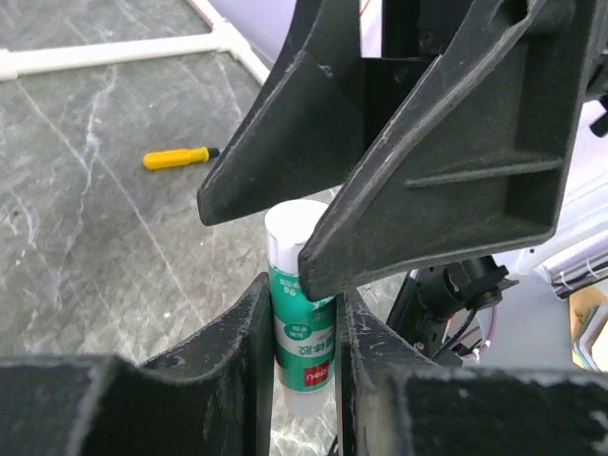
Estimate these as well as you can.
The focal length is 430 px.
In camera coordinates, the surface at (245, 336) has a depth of 91mm.
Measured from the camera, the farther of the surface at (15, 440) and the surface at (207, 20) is the surface at (207, 20).
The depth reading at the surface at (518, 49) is 109mm.
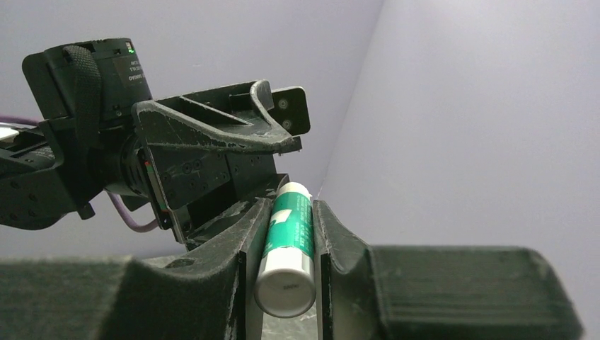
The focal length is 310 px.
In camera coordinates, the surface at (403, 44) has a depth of 777mm.
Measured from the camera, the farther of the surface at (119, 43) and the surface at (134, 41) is the surface at (134, 41).
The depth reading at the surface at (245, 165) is 218mm.
